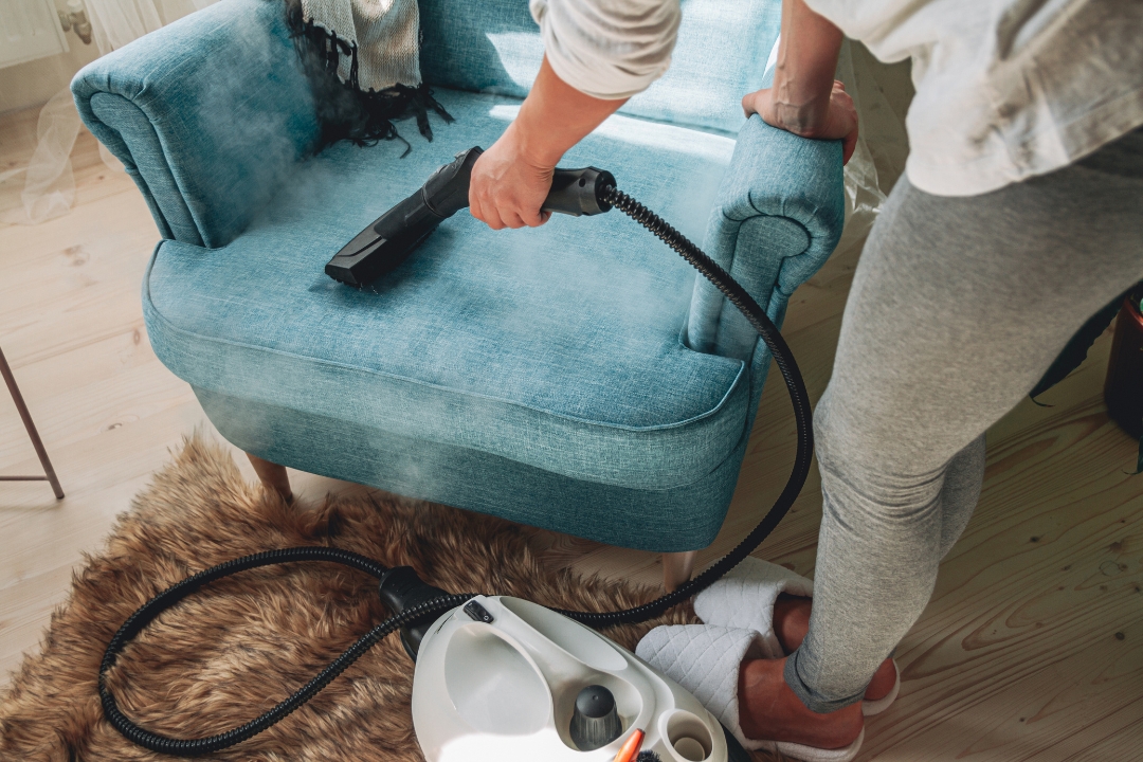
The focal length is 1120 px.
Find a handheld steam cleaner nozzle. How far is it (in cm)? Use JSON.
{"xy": [442, 206], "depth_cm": 118.9}
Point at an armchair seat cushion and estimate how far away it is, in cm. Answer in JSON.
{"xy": [472, 313], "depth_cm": 116.9}
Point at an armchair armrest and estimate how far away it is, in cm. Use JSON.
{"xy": [767, 233], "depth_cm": 108.6}
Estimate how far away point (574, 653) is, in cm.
105.5
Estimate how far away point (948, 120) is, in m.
0.711
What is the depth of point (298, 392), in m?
1.180
